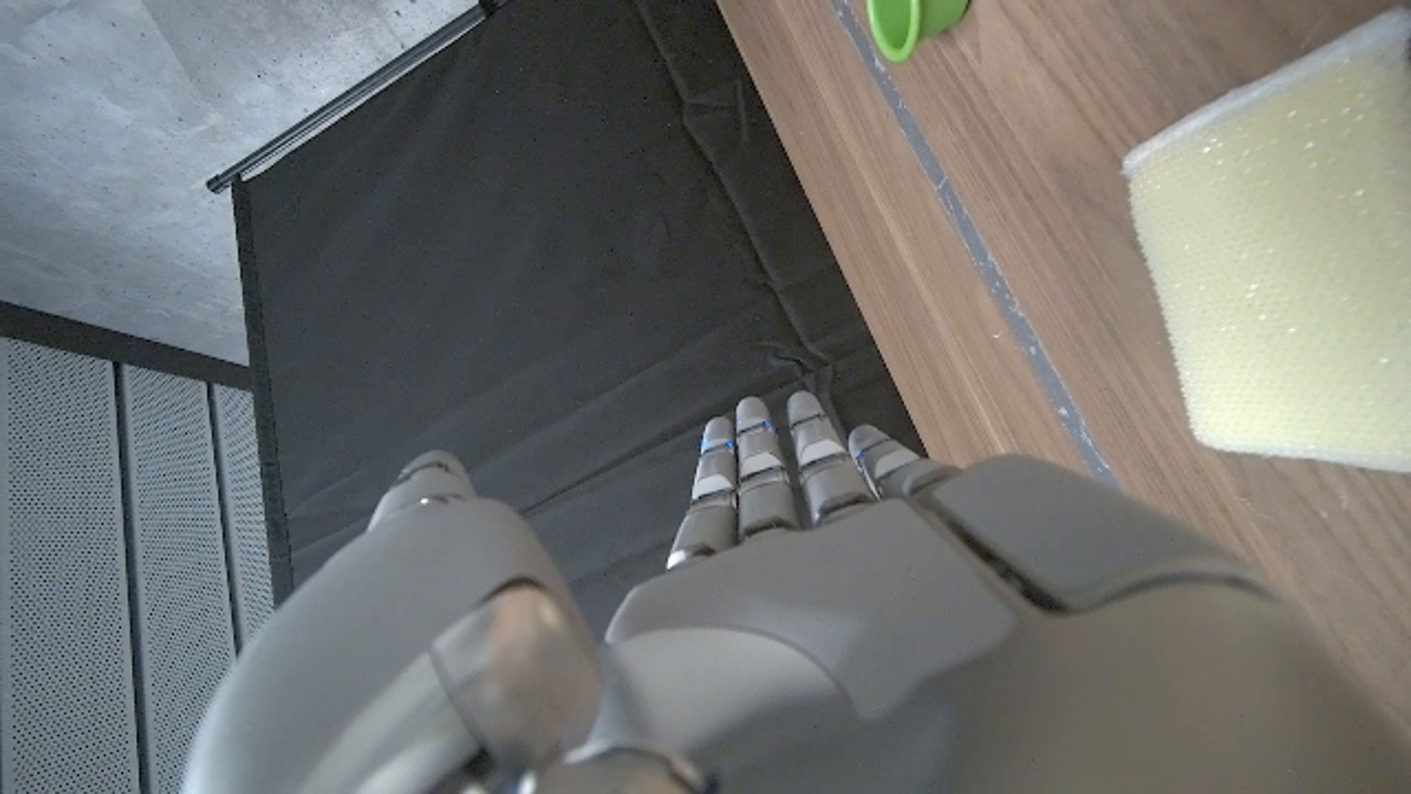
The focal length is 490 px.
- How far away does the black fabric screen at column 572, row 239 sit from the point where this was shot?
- 70.7cm
